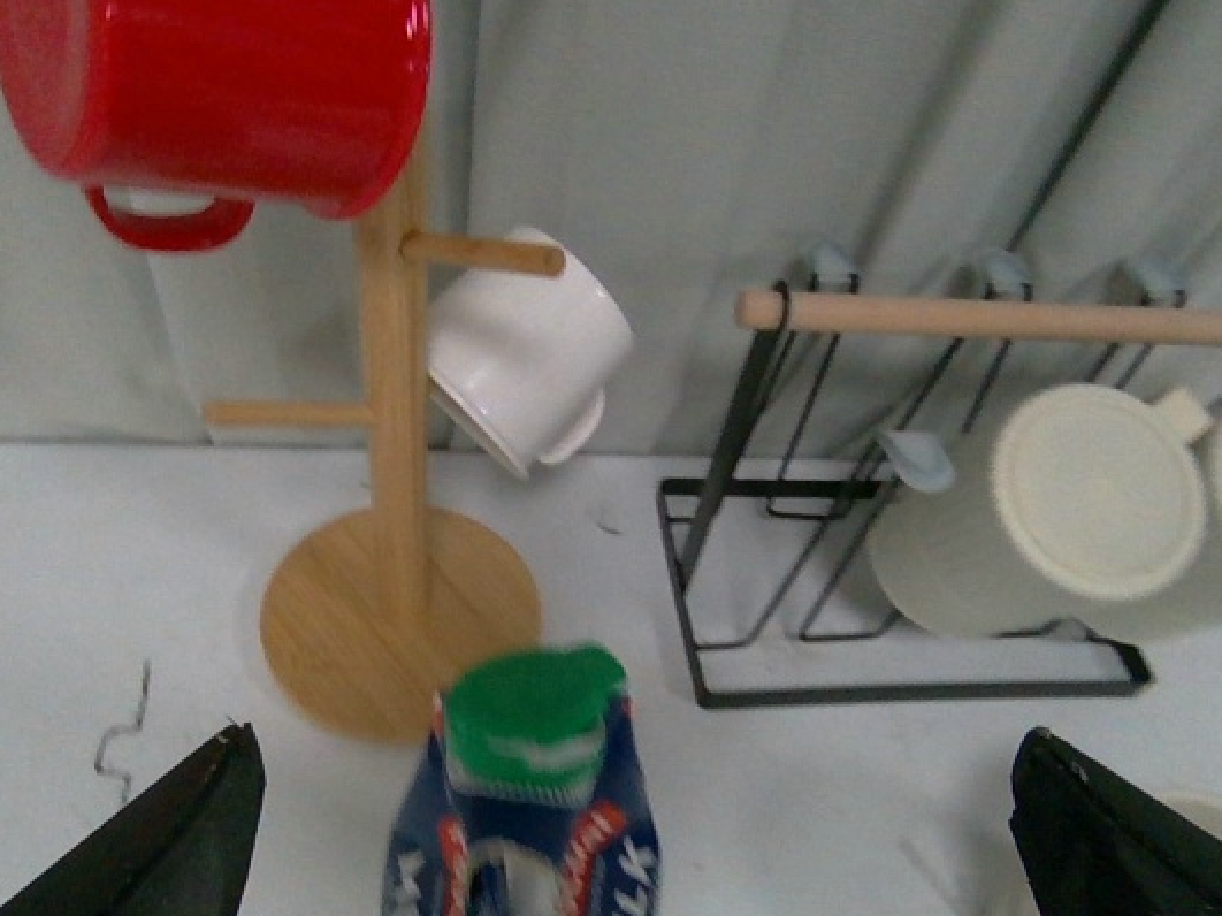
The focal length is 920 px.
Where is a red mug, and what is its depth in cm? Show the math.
Position in the image: (231, 88)
Edge pixels: (10, 112), (422, 112)
Size in the image = 422 - 10 = 412 px
Actual size ~ 8.5 cm
Distance = focal length * actual size / size in the image = 920 * 8.5 / 412 = 19.0 cm
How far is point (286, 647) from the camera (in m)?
0.40
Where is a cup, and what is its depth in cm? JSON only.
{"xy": [523, 348], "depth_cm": 31.6}
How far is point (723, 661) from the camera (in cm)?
42.6
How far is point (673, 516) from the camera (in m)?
0.48
